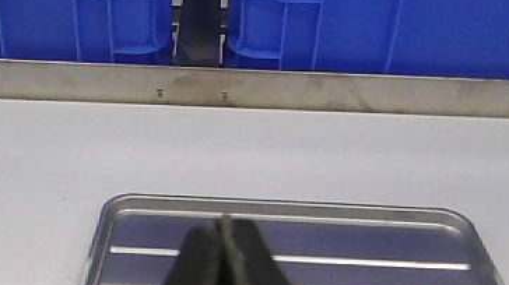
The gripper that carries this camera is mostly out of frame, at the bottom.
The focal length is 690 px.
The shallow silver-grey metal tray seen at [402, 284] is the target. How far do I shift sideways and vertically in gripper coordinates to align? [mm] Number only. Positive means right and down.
(105, 173)

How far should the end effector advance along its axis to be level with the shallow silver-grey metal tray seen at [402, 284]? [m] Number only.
0.234

